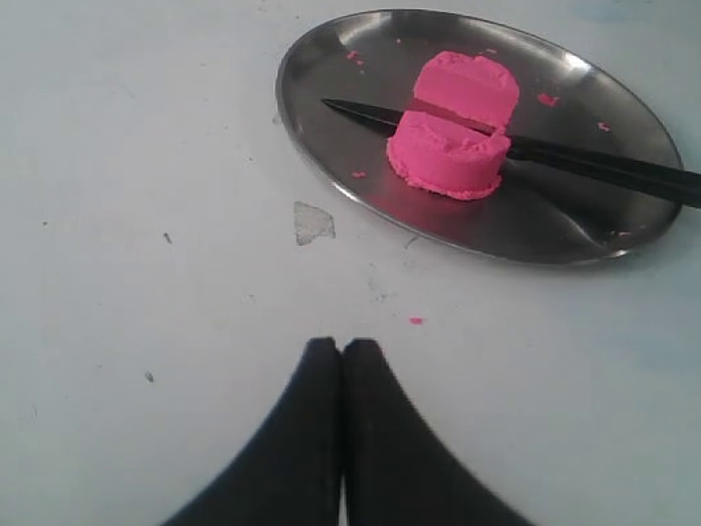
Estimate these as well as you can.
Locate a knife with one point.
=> x=600, y=166
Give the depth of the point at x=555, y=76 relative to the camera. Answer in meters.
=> approximately 0.472 metres
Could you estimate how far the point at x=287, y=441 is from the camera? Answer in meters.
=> approximately 0.083 metres
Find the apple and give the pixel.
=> I don't see any apple in this image.
